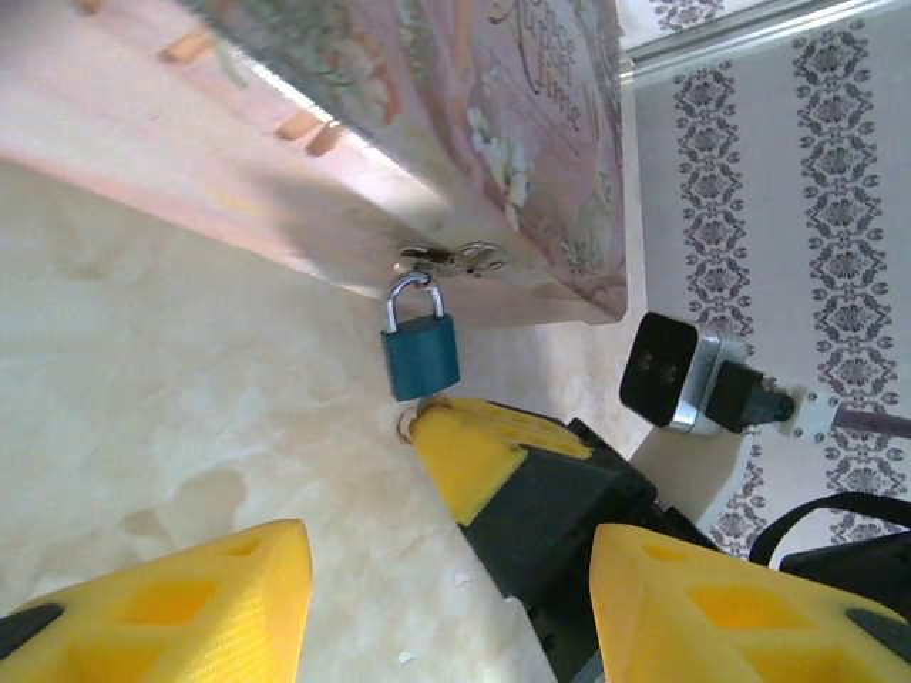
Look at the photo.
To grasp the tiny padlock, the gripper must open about 0.024 m.
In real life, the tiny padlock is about 0.041 m long.
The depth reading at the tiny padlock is 0.184 m.
